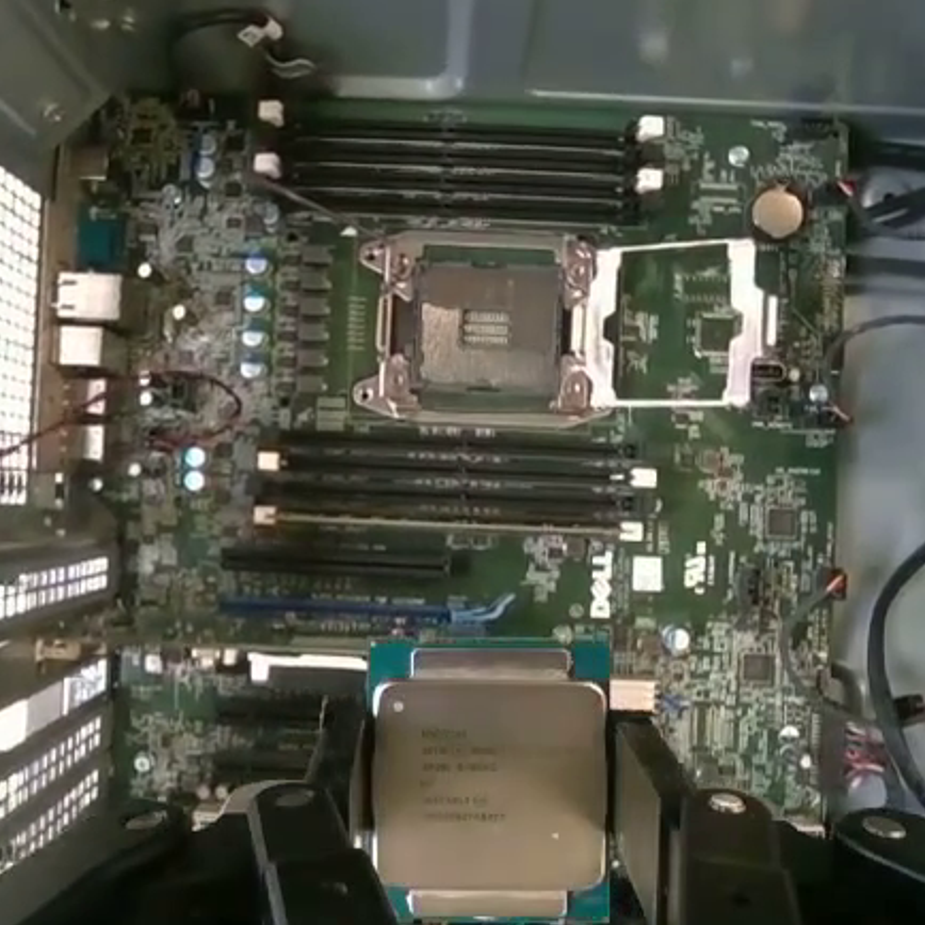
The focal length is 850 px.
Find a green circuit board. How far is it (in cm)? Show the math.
Pixel: (717, 538)
Opposite edges: (127, 444), (834, 468)
Size in pixels = √((834 − 127)² + (468 − 444)²) = 707 px
Physical size ≈ 28.3 cm
Depth = focal length × physical size ÷ size in pixels = 850 × 28.3 ÷ 707 = 34.0 cm
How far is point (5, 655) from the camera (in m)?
0.250
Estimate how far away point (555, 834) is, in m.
0.155
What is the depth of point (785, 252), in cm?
33.7
